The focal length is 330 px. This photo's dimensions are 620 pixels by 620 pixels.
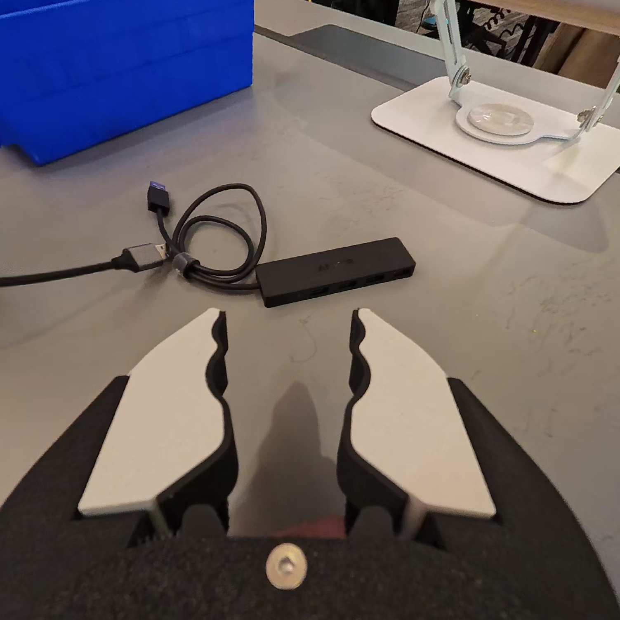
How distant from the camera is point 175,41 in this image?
13.21 inches

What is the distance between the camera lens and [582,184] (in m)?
0.315

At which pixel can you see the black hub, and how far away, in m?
(338, 270), 0.230 m

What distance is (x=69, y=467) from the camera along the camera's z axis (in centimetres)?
6.2

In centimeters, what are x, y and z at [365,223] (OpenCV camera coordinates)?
(4.3, -6.8, 27.9)

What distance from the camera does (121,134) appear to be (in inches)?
13.79

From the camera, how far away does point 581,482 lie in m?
0.162

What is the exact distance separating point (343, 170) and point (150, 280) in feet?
0.664

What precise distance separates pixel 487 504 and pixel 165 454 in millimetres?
64

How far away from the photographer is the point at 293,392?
183mm

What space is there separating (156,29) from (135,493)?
40.2cm

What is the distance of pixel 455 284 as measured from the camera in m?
0.240

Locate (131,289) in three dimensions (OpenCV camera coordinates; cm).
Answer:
(-12.5, -1.3, 22.4)

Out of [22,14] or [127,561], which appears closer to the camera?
[127,561]

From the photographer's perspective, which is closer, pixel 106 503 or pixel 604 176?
pixel 106 503

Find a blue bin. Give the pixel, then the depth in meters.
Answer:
(100, 56), 0.296 meters

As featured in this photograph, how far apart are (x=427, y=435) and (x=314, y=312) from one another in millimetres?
149

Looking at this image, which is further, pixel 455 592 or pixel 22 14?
pixel 22 14

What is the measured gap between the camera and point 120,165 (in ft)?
1.043
